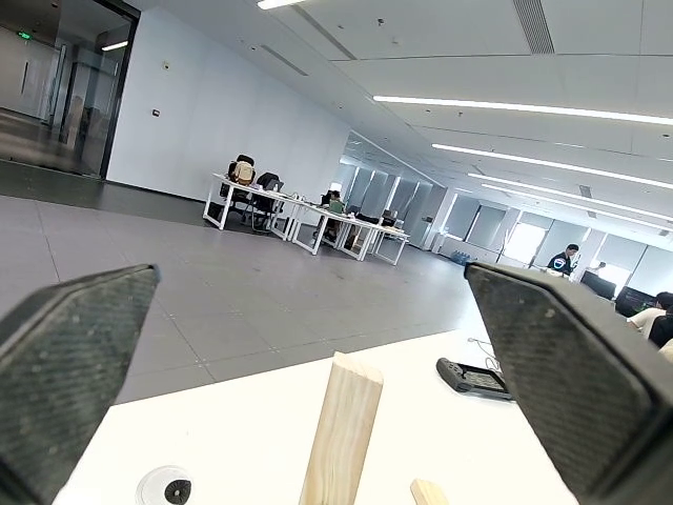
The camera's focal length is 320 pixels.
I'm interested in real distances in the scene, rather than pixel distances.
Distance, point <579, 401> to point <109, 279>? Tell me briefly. Straight line: 9.9 cm.
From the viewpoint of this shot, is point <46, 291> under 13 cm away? yes
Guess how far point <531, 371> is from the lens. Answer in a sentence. That's 6.9 cm.
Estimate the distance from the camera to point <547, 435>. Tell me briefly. 6.6 cm from the camera.
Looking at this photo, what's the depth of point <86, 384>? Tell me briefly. Close to 6.8 cm.
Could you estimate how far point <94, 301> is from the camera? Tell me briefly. Estimated at 6.9 cm.
